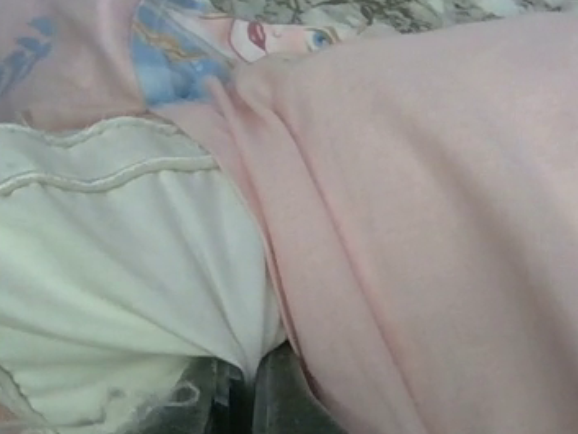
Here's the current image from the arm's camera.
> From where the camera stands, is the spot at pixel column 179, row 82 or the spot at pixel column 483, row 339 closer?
The spot at pixel column 483, row 339.
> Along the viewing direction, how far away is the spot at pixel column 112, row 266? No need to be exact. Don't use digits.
Fourteen centimetres.
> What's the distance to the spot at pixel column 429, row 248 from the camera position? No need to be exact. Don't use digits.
Sixteen centimetres.
